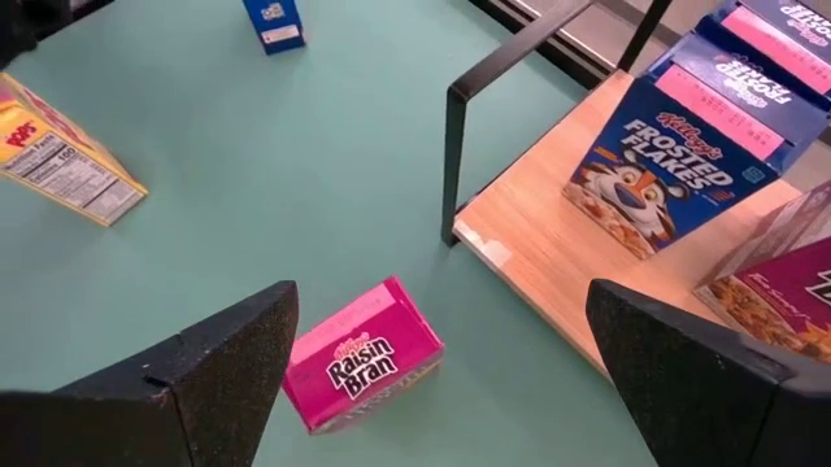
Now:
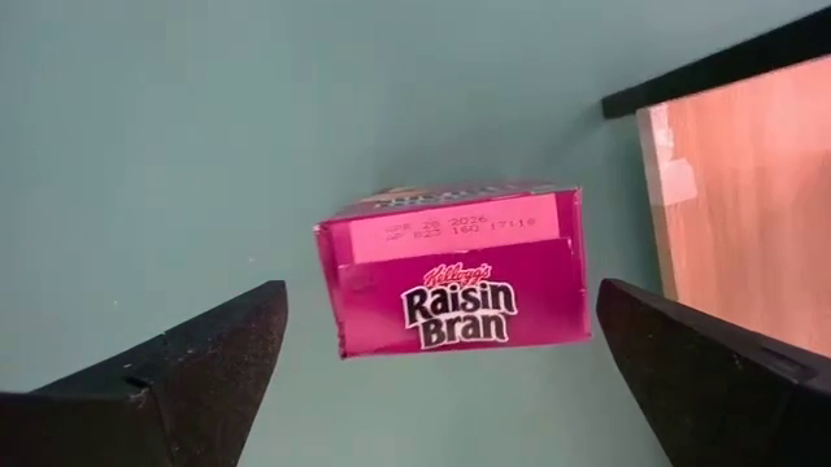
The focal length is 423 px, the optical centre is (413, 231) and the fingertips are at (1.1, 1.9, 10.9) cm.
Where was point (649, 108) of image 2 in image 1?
[454, 225]
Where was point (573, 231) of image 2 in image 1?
[403, 296]
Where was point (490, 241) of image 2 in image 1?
[360, 320]
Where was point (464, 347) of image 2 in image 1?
[374, 387]
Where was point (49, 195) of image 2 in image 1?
out of view
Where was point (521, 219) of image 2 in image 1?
[372, 302]
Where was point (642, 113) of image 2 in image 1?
[454, 230]
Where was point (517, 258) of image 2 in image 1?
[379, 322]
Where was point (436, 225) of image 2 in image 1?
[330, 326]
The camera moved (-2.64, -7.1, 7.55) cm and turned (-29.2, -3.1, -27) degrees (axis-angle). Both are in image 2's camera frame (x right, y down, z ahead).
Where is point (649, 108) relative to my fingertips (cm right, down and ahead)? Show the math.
Match in image 1: (454, 225)
Lens distortion: small
Without the rotation = (454, 225) rotated by (29.2, 3.1, 27) degrees = (538, 25)
Disparity in x = 538 - 649 = -111 px
Pixels from centre = 538 - 413 = 125 px
Depth = (focal length * move right - pixels from centre * move ahead) / disparity = (423 * (-2.64) - 125 * 7.55) / (-111) = (-1116.72 - 943.75) / (-111) = -2060.47 / (-111) = 18.6 cm
Right of the camera ~ 10.5 cm
Down from the camera ~ -5.5 cm
Offset = (right, down, depth) - fingertips = (10.5, -5.5, 18.6) - (1.1, 1.9, 10.9) = (9.4, -7.4, 7.7) cm
Would closing now pinch that exact spot? no
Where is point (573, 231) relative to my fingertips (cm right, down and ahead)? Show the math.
Match in image 1: (403, 296)
Lens distortion: small
Without the rotation = (403, 296) rotated by (29.2, 3.1, 27) degrees = (448, 75)
Disparity in y = 75 - 231 = -156 px
Pixels from centre = 75 - 231 = -156 px
Depth = (focal length * move down - pixels from centre * move ahead) / disparity = (423 * (-7.1) - (-156) * 7.55) / (-156) = (-3003.3 - (-1177.8)) / (-156) = -1825.5 / (-156) = 11.7 cm
Right of the camera = (x - centre x) * depth / focal length = (573 - 413) * 11.7 / 423 = 4.4 cm
Down from the camera = (y - centre y) * depth / focal length = (231 - 231) * 11.7 / 423 = 0.0 cm
Offset = (right, down, depth) - fingertips = (4.4, 0.0, 11.7) - (1.1, 1.9, 10.9) = (3.3, -1.9, 0.8) cm
Would closing now pinch that exact spot? maybe
